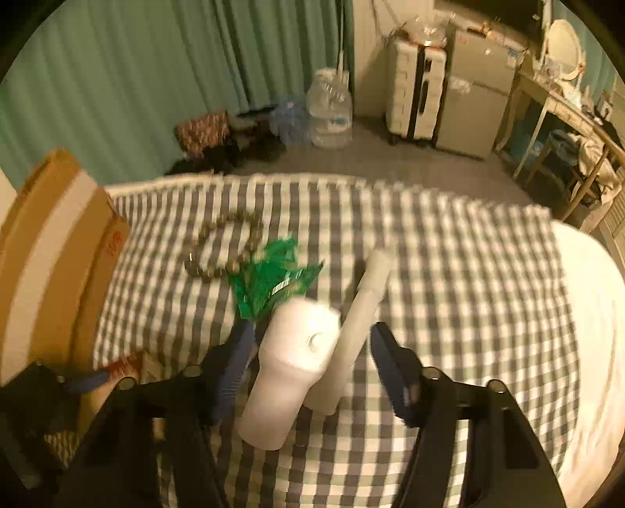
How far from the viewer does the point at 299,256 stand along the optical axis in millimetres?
185

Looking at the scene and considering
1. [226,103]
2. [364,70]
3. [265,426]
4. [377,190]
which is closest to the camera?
[265,426]

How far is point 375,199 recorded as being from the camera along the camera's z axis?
0.652 ft

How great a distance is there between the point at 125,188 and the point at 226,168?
998mm

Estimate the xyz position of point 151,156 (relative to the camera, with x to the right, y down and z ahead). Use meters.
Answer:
(-0.826, -0.540, 0.939)

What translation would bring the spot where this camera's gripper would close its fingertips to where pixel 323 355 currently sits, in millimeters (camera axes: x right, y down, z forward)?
(4, 12, -11)

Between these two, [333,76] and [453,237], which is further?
[333,76]

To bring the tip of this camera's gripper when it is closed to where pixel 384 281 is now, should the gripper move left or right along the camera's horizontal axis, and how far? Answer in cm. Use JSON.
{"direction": "right", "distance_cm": 4.9}

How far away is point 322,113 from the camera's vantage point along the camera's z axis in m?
1.052

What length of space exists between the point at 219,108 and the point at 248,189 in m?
1.674

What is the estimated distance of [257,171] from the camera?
3.877 feet

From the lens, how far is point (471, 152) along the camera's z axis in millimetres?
1131

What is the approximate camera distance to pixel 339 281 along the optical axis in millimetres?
173

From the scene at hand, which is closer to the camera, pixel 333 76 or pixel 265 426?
pixel 265 426

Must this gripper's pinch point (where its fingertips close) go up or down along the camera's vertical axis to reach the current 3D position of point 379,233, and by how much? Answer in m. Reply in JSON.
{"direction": "up", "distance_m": 0.060}

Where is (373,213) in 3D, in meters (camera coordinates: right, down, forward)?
(0.051, -0.041, 0.194)

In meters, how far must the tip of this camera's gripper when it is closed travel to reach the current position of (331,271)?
0.058

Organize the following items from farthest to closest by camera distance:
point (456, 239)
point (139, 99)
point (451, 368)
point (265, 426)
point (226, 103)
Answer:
1. point (226, 103)
2. point (139, 99)
3. point (456, 239)
4. point (451, 368)
5. point (265, 426)

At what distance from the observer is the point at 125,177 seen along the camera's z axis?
78.6cm

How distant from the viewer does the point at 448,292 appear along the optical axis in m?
0.159

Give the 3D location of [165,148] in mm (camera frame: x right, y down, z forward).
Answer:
(-818, -632, 1038)

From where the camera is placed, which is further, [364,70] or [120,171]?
[364,70]

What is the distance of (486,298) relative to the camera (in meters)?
0.151

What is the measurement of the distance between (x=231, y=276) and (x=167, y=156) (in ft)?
4.337

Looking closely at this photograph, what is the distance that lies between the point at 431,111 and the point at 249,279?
4.474ft

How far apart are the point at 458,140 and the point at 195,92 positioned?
64.76 inches

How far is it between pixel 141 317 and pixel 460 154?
1654mm
